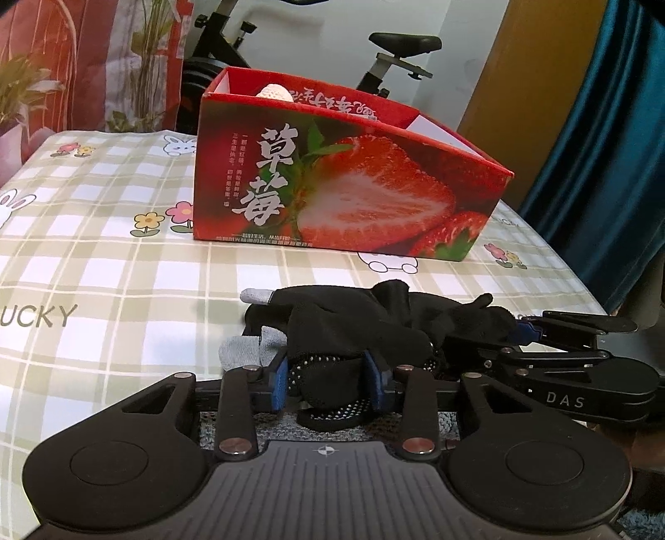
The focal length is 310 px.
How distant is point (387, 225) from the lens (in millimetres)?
291

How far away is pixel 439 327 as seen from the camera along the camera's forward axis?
199mm

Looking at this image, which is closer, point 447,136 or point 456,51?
point 447,136

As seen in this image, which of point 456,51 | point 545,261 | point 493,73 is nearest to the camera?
point 545,261

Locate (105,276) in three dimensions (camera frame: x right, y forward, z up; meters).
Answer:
(-0.172, 0.197, 0.003)

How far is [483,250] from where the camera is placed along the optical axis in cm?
40.3

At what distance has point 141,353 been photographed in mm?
167

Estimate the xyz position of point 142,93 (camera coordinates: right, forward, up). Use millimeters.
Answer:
(-489, 602, 496)

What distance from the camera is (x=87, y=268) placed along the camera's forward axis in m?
0.196

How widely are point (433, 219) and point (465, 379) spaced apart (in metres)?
0.234

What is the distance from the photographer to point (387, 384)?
10.4 cm

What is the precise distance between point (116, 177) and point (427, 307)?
0.366m

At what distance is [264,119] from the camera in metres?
0.196

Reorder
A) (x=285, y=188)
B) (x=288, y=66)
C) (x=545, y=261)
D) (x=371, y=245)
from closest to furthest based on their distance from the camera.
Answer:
1. (x=285, y=188)
2. (x=371, y=245)
3. (x=545, y=261)
4. (x=288, y=66)

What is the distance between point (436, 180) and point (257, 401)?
0.810 feet

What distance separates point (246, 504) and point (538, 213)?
1.079 meters

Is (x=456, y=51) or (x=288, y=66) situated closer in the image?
(x=456, y=51)

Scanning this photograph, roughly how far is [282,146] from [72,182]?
0.278m

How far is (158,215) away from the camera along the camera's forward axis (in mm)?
266

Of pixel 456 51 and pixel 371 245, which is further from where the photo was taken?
pixel 456 51

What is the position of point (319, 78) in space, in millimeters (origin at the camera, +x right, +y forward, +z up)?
(-32, 1111, 853)

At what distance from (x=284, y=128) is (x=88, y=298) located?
0.191 m

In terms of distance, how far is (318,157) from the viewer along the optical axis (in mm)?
227
